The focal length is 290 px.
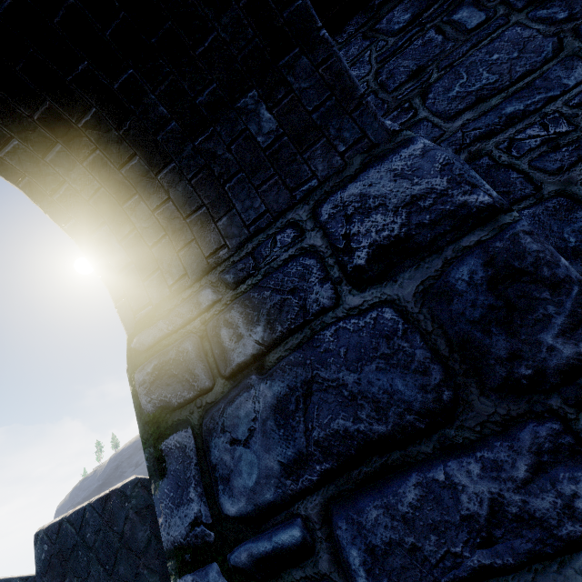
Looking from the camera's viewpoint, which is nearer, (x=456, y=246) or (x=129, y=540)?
(x=456, y=246)

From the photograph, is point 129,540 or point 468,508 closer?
point 468,508

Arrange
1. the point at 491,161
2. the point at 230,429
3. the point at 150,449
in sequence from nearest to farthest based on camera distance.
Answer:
the point at 230,429, the point at 150,449, the point at 491,161

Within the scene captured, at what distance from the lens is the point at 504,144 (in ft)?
9.26

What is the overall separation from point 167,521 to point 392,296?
66.5 inches

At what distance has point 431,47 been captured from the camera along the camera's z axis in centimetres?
337

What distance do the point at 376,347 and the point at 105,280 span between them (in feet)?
6.45

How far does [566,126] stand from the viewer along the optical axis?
2641mm

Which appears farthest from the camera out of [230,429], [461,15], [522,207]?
[461,15]

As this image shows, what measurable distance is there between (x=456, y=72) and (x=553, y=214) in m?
1.90

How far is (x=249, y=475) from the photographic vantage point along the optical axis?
144 cm

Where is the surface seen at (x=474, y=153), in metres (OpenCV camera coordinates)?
(1.84, -1.38, 2.92)

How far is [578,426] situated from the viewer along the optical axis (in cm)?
101

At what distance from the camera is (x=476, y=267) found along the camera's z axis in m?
1.25

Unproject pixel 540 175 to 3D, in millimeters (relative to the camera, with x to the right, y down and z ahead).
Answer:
(2265, -1052, 2641)

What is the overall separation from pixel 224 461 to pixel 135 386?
808 millimetres

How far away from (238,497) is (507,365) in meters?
1.36

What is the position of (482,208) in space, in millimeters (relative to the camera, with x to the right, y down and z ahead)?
(856, -368, 1302)

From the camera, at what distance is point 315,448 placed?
135 centimetres

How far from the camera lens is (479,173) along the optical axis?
2.85 metres

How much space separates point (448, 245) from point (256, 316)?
1.02 metres

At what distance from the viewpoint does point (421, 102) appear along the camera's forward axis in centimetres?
327

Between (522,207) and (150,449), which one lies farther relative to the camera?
(522,207)
